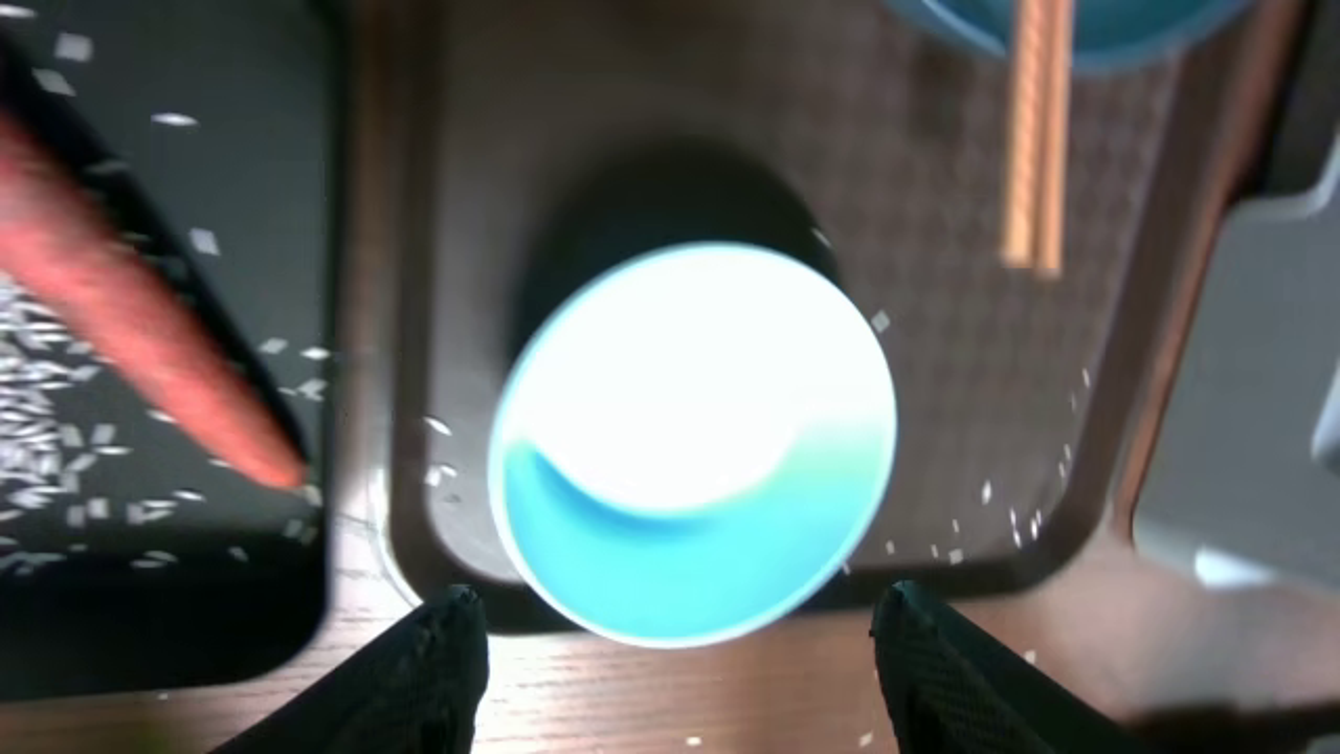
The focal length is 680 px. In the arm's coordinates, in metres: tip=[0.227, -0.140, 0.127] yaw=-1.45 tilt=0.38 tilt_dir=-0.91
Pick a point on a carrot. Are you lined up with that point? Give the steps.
Carrot: pixel (68, 258)
Spot straight below the gripper: (534, 379)
Gap right in the picture: about -0.107 m
Gap up in the picture: about 0.042 m
Picture right, in the arm's axes = (cos(yaw), sin(yaw)) = (cos(-1.45), sin(-1.45)) = (0.121, -0.993)
Picture up, in the arm's axes = (-sin(yaw), cos(yaw)) = (0.993, 0.121)
Move = gap right * picture right + gap up * picture up = -0.107 * (0.121, -0.993) + 0.042 * (0.993, 0.121) = (0.029, 0.111) m
Goal = tip + move = (0.227, -0.140) + (0.029, 0.111) = (0.256, -0.029) m
Distance to move = sqrt(0.029^2 + 0.111^2) = 0.115 m
Lined up (within 0.02 m)? 0.115 >= 0.02, so no
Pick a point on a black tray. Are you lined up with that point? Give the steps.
Black tray: pixel (179, 95)
Spot straight below the gripper: (534, 379)
Gap right in the picture: about -0.086 m
Gap up in the picture: about 0.081 m
Picture right, in the arm's axes = (cos(yaw), sin(yaw)) = (cos(-1.45), sin(-1.45)) = (0.121, -0.993)
Picture up, in the arm's axes = (-sin(yaw), cos(yaw)) = (0.993, 0.121)
Move = gap right * picture right + gap up * picture up = -0.086 * (0.121, -0.993) + 0.081 * (0.993, 0.121) = (0.070, 0.095) m
Goal = tip + move = (0.227, -0.140) + (0.070, 0.095) = (0.297, -0.045) m
Distance to move = sqrt(0.070^2 + 0.095^2) = 0.118 m
Lined up (within 0.02 m)? 0.118 >= 0.02, so no
